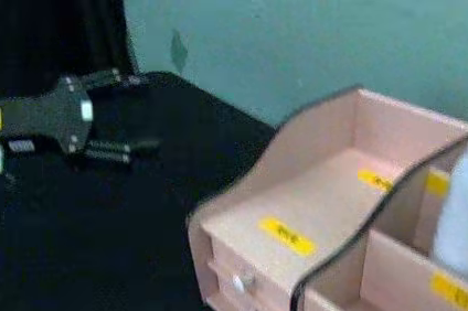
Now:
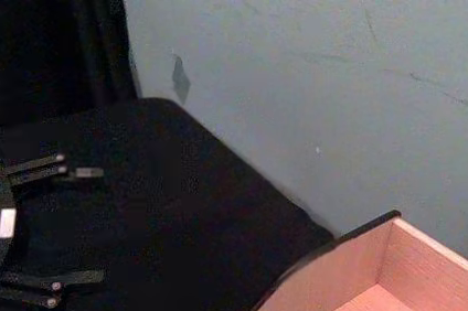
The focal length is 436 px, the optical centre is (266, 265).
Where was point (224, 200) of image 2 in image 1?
[227, 136]
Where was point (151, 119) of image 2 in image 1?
[154, 87]
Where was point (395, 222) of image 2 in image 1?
[360, 91]
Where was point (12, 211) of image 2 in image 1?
[89, 105]
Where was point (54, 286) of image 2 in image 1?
[125, 148]
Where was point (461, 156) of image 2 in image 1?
[405, 54]
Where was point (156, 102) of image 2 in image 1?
[155, 74]
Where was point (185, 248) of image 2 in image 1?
[201, 169]
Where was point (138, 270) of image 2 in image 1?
[166, 185]
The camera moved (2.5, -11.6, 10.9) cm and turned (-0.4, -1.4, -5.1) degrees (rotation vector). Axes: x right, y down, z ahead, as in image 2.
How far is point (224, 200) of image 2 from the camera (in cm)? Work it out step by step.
Same point in image 1: (227, 136)
Lens distortion: small
Corrected for the turn = (227, 136) rotated by (0.4, 1.4, 5.1) degrees = (249, 130)
Parallax in y = 130 - 200 = -70 px
Pixels from centre = 130 - 265 = -135 px
Depth = (focal length * move down - pixels from centre * move ahead) / parallax = (436 * (-11.6) - (-135) * 10.9) / (-70) = (-5057.6 - (-1471.5)) / (-70) = -3586.1 / (-70) = 51.2 cm
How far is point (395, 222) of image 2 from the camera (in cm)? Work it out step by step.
Same point in image 1: (360, 91)
Lens distortion: small
Corrected for the turn = (360, 91) rotated by (0.4, 1.4, 5.1) degrees = (387, 96)
Parallax in y = 96 - 222 = -126 px
Pixels from centre = 96 - 265 = -169 px
Depth = (focal length * move down - pixels from centre * move ahead) / parallax = (436 * (-11.6) - (-169) * 10.9) / (-126) = (-5057.6 - (-1842.1)) / (-126) = -3215.5 / (-126) = 25.5 cm
